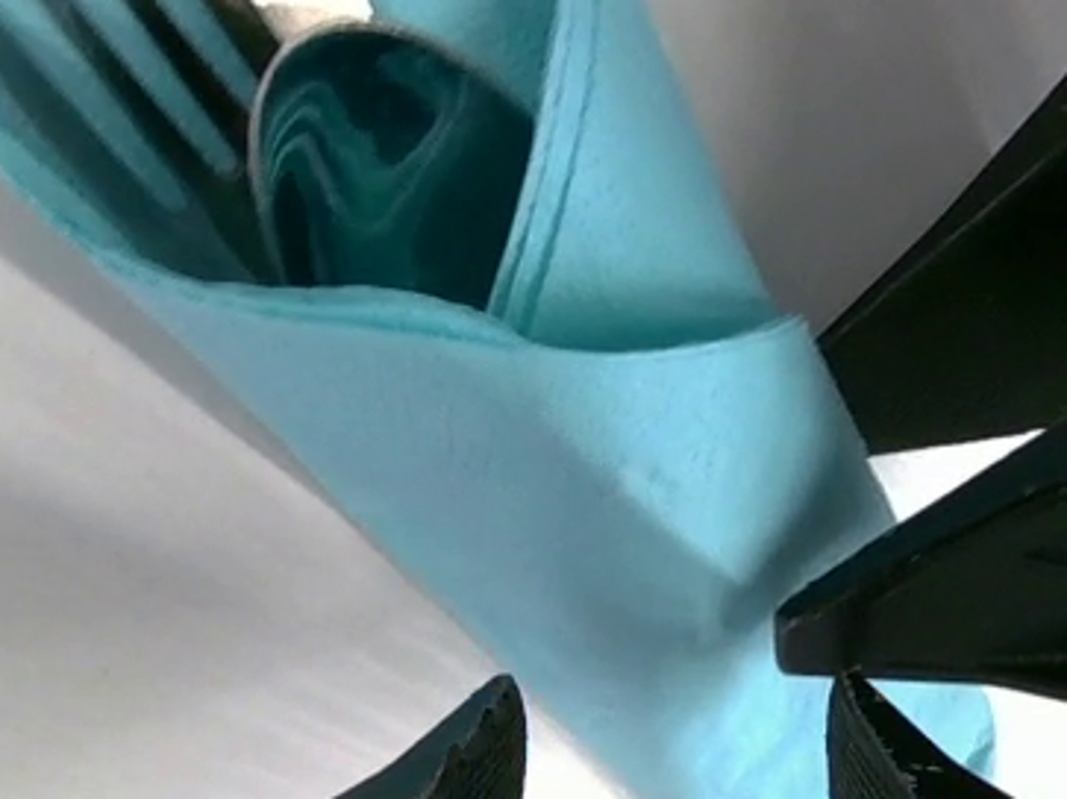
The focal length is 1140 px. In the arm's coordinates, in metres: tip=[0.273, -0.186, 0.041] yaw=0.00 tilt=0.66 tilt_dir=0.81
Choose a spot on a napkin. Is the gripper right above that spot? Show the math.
Napkin: at (615, 492)
Where the gripper would land: (629, 669)
Error right in the picture ≈ -0.005 m
Error up in the picture ≈ 0.029 m
Picture right, in the arm's axes = (cos(yaw), sin(yaw)) = (cos(0.00), sin(0.00)) = (1.000, 0.000)
Picture up, in the arm's axes = (-sin(yaw), cos(yaw)) = (0.000, 1.000)
Move = error right * picture right + error up * picture up = -0.005 * (1.000, 0.000) + 0.029 * (0.000, 1.000) = (-0.005, 0.029) m
Goal = tip + move = (0.273, -0.186) + (-0.005, 0.029) = (0.268, -0.157) m
Length of the move = sqrt((-0.005)^2 + 0.029^2) = 0.029 m
Lined up (within 0.02 m)? 0.029 >= 0.02, so no
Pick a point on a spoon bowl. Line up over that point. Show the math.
Spoon bowl: at (395, 142)
Where the gripper would land: (629, 669)
Error right in the picture ≈ -0.020 m
Error up in the picture ≈ 0.067 m
Picture right, in the arm's axes = (cos(yaw), sin(yaw)) = (cos(0.00), sin(0.00)) = (1.000, 0.000)
Picture up, in the arm's axes = (-sin(yaw), cos(yaw)) = (0.000, 1.000)
Move = error right * picture right + error up * picture up = -0.020 * (1.000, 0.000) + 0.067 * (0.000, 1.000) = (-0.020, 0.067) m
Goal = tip + move = (0.273, -0.186) + (-0.020, 0.067) = (0.253, -0.119) m
Length of the move = sqrt((-0.020)^2 + 0.067^2) = 0.070 m
Lined up to begin with (within 0.02 m)? 0.070 >= 0.02, so no
